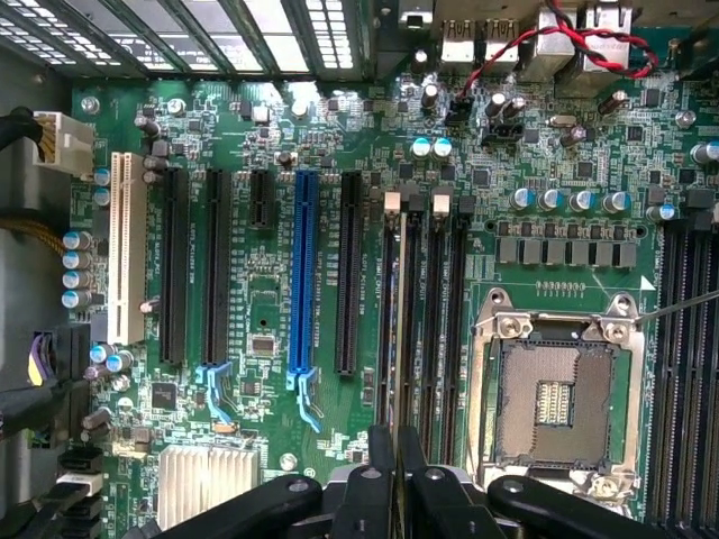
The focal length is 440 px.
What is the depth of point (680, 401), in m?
0.197
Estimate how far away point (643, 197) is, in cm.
19.6
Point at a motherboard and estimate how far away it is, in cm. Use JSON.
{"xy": [260, 292], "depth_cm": 20.8}
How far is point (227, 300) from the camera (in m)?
0.207
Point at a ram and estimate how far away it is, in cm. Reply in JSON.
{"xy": [399, 326], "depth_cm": 20.1}
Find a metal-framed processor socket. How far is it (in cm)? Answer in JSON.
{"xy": [556, 398], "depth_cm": 20.1}
